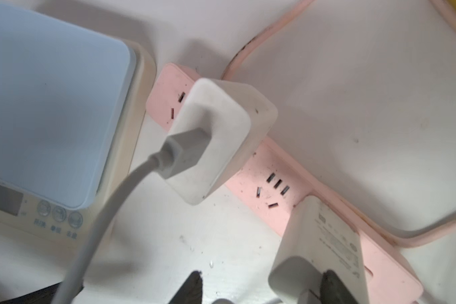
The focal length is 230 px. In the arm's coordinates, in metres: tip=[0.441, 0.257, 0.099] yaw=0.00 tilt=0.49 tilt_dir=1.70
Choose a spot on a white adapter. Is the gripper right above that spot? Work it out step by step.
White adapter: pixel (320, 246)
Going straight down, the gripper lands at: (261, 282)
Error right in the image ~ 0.027 m
Error up in the image ~ 0.011 m
Image right, in the arm's axes = (cos(yaw), sin(yaw)) = (cos(0.00), sin(0.00)) = (1.000, 0.000)
Image up, in the arm's axes = (-sin(yaw), cos(yaw)) = (0.000, 1.000)
Move = error right * image right + error up * image up = 0.027 * (1.000, 0.000) + 0.011 * (0.000, 1.000) = (0.027, 0.011) m
Goal = tip + move = (0.441, 0.257) + (0.027, 0.011) = (0.468, 0.268) m
Distance to move = sqrt(0.027**2 + 0.011**2) = 0.029 m
Lined up (within 0.02 m)? 0.029 >= 0.02, so no
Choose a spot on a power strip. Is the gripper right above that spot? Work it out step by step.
Power strip: pixel (273, 182)
Going straight down, the gripper lands at: (261, 282)
Error right in the image ~ 0.004 m
Error up in the image ~ 0.035 m
Image right, in the arm's axes = (cos(yaw), sin(yaw)) = (cos(0.00), sin(0.00)) = (1.000, 0.000)
Image up, in the arm's axes = (-sin(yaw), cos(yaw)) = (0.000, 1.000)
Move = error right * image right + error up * image up = 0.004 * (1.000, 0.000) + 0.035 * (0.000, 1.000) = (0.004, 0.035) m
Goal = tip + move = (0.441, 0.257) + (0.004, 0.035) = (0.445, 0.292) m
Distance to move = sqrt(0.004**2 + 0.035**2) = 0.035 m
Lined up (within 0.02 m)? 0.035 >= 0.02, so no
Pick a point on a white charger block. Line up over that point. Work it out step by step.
White charger block: pixel (226, 108)
Going straight down, the gripper lands at: (261, 282)
Error right in the image ~ -0.016 m
Error up in the image ~ 0.069 m
Image right, in the arm's axes = (cos(yaw), sin(yaw)) = (cos(0.00), sin(0.00)) = (1.000, 0.000)
Image up, in the arm's axes = (-sin(yaw), cos(yaw)) = (0.000, 1.000)
Move = error right * image right + error up * image up = -0.016 * (1.000, 0.000) + 0.069 * (0.000, 1.000) = (-0.016, 0.069) m
Goal = tip + move = (0.441, 0.257) + (-0.016, 0.069) = (0.425, 0.326) m
Distance to move = sqrt((-0.016)**2 + 0.069**2) = 0.071 m
Lined up to begin with (within 0.02 m)? 0.071 >= 0.02, so no
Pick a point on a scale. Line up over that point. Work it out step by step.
Scale: pixel (32, 190)
Going straight down, the gripper lands at: (261, 282)
Error right in the image ~ -0.171 m
Error up in the image ~ 0.026 m
Image right, in the arm's axes = (cos(yaw), sin(yaw)) = (cos(0.00), sin(0.00)) = (1.000, 0.000)
Image up, in the arm's axes = (-sin(yaw), cos(yaw)) = (0.000, 1.000)
Move = error right * image right + error up * image up = -0.171 * (1.000, 0.000) + 0.026 * (0.000, 1.000) = (-0.171, 0.026) m
Goal = tip + move = (0.441, 0.257) + (-0.171, 0.026) = (0.270, 0.283) m
Distance to move = sqrt((-0.171)**2 + 0.026**2) = 0.173 m
Lined up to begin with (within 0.02 m)? 0.173 >= 0.02, so no
